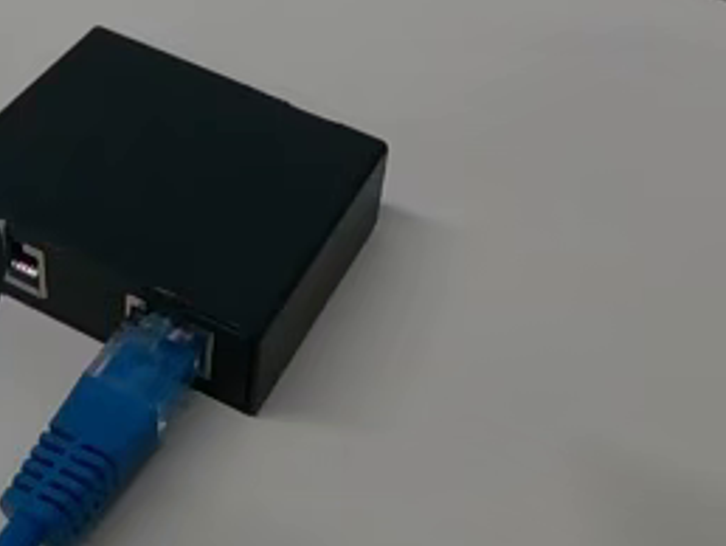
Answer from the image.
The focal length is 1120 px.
Give the pixel coordinates of a small black box. Write "not visible" for anything that's not in the picture.
(x=161, y=206)
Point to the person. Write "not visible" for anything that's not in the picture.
not visible
Checking: how far is pixel (x=57, y=285) from my camera right now (cm)? Answer in a sentence.
It's about 16.0 centimetres away.
If I'm looking through this camera, how far away is pixel (x=229, y=277) (cm)? Tell me briefly.
15.5 centimetres or so.
